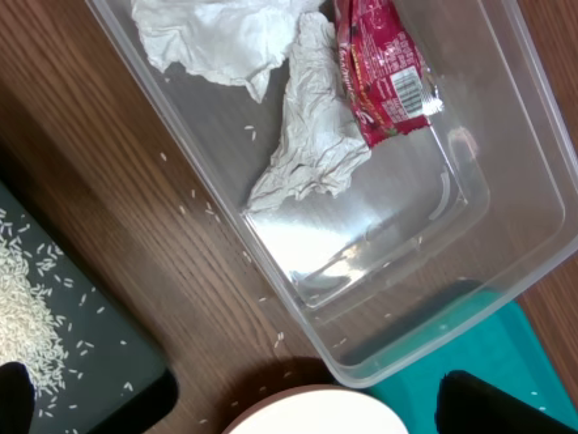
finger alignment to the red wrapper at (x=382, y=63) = 4 inches right; 2 inches up.
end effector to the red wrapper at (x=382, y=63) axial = 9 inches.
